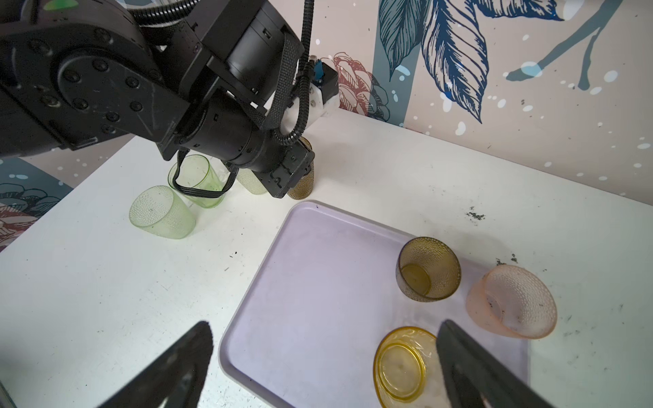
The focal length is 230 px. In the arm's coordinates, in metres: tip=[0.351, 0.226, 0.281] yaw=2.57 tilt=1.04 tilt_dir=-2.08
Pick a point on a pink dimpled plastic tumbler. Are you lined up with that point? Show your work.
Pink dimpled plastic tumbler: pixel (512, 303)
Spot straight below the gripper: (343, 349)
Offset right in the image ≈ 0.229 m
Offset up in the image ≈ 0.046 m
Image right, in the arm's axes = (cos(yaw), sin(yaw)) = (cos(2.57), sin(2.57)) = (-0.841, 0.541)
Image up, in the arm's axes = (-sin(yaw), cos(yaw)) = (-0.541, -0.841)
Move = offset right · image right + offset up · image up = 0.229 · (-0.841, 0.541) + 0.046 · (-0.541, -0.841) = (-0.217, 0.085) m
Target = tip + move = (0.351, 0.226) + (-0.217, 0.085) = (0.134, 0.311) m
Distance to move = √((-0.217)² + 0.085²) = 0.233 m
Lined up (within 0.02 m)? 0.233 ≥ 0.02, so no
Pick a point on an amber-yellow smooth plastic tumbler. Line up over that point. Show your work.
Amber-yellow smooth plastic tumbler: pixel (402, 367)
Spot straight below the gripper: (343, 349)
Offset right in the image ≈ 0.077 m
Offset up in the image ≈ -0.020 m
Image right, in the arm's axes = (cos(yaw), sin(yaw)) = (cos(2.57), sin(2.57)) = (-0.841, 0.541)
Image up, in the arm's axes = (-sin(yaw), cos(yaw)) = (-0.541, -0.841)
Move = offset right · image right + offset up · image up = 0.077 · (-0.841, 0.541) + (-0.020) · (-0.541, -0.841) = (-0.054, 0.058) m
Target = tip + move = (0.351, 0.226) + (-0.054, 0.058) = (0.297, 0.284) m
Distance to move = √((-0.054)² + 0.058²) = 0.079 m
Already lined up (within 0.02 m)? 0.079 ≥ 0.02, so no
